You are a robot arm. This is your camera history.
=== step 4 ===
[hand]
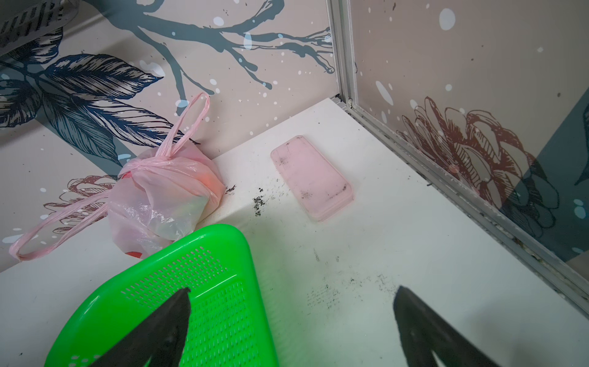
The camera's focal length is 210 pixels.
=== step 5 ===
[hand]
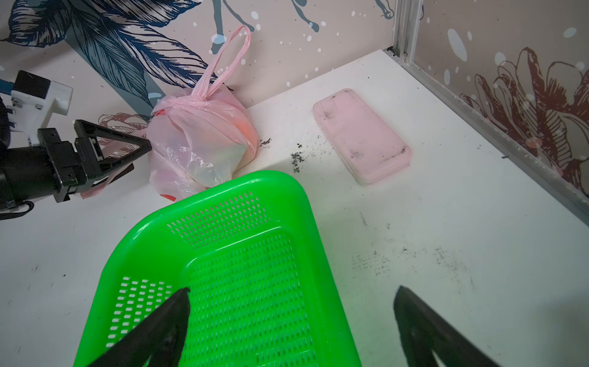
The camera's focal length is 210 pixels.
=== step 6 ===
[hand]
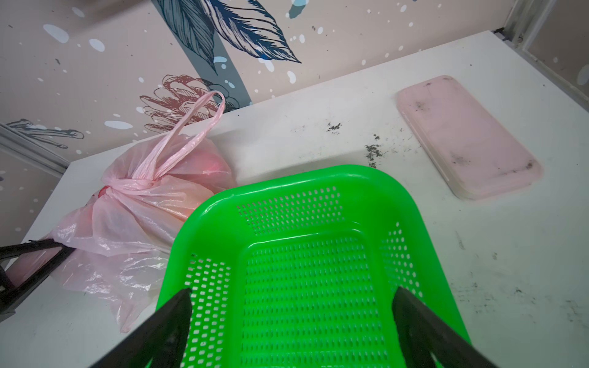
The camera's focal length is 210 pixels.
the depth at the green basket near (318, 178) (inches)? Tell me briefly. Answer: Estimated at 9.3 in.
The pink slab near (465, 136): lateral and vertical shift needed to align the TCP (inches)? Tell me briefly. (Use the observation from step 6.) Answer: Adjust 9.3 in right and 0.5 in up.
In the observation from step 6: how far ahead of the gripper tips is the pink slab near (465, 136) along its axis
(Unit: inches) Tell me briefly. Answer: About 8.3 in along the axis.
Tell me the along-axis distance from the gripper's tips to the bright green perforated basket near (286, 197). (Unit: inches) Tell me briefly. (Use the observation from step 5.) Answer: 6.3 in more.
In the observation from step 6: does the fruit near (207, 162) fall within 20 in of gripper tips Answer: yes
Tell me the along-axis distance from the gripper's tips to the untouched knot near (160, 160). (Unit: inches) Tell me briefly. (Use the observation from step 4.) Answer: 12.5 in from the fingertips.
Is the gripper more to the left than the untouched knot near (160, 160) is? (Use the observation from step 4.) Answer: no
